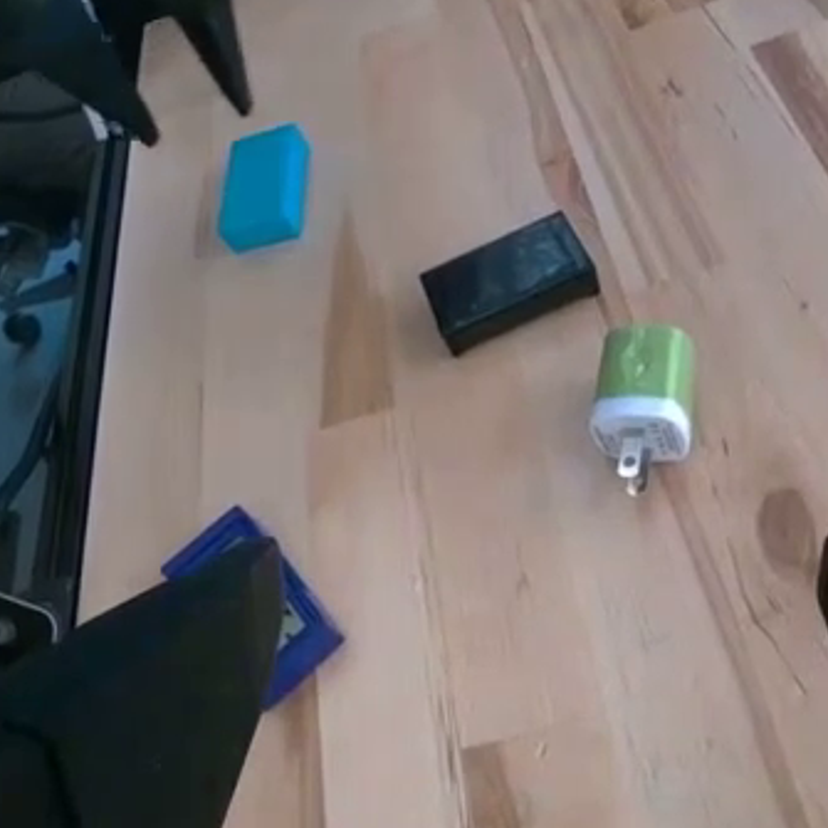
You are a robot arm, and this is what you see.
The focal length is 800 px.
(1) A guess about which side of the green-and-white plug adapter the flat black block at pixel column 510, row 278 is on turned out correct. Which side was guessed, right or left?
Solution: left
(2) If the flat black block at pixel column 510, row 278 and the green-and-white plug adapter swapped places, which one would move leftward in the picture, the flat black block at pixel column 510, row 278 or the green-and-white plug adapter?
Solution: the green-and-white plug adapter
